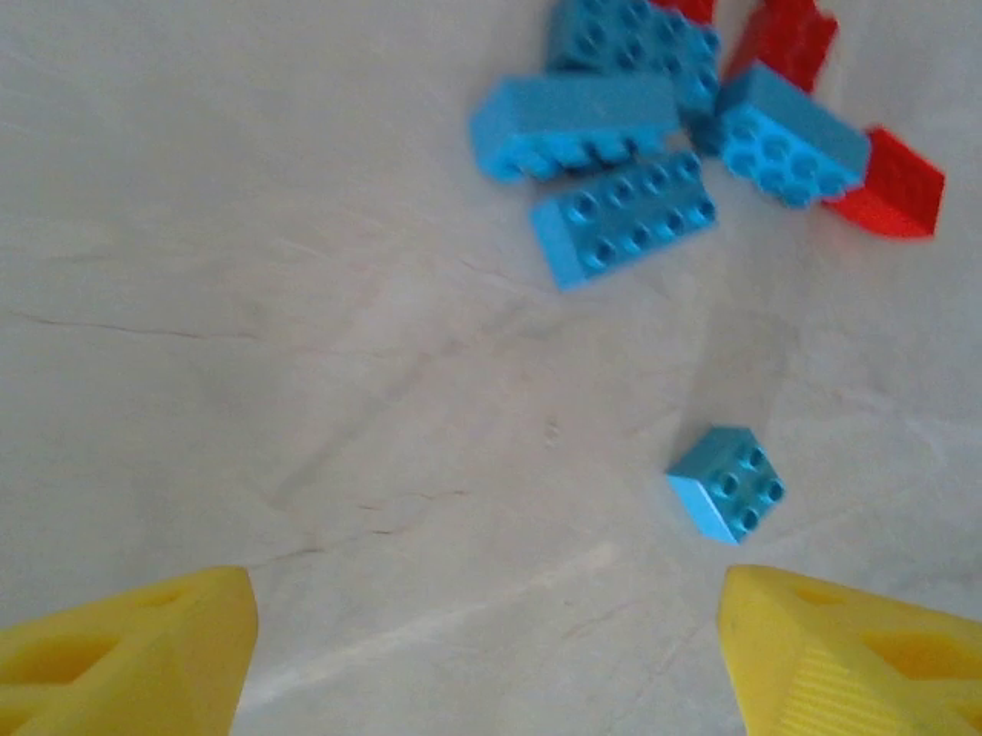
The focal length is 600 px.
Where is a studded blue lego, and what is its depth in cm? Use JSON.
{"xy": [608, 37], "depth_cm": 20.4}
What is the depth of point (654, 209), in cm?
21.0
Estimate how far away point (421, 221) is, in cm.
20.0
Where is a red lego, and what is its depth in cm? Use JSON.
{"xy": [898, 200], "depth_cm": 25.6}
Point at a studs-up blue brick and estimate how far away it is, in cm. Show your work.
Position in the image: (728, 483)
Opposite edges: (692, 518), (764, 449)
Apparent span = sqrt((764 - 692)^2 + (518 - 449)^2) = 100 px
Actual span: about 3.7 cm
Depth = focal length * actual span / apparent span = 600 * 3.7 / 100 = 22.2 cm
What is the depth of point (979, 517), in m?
0.304
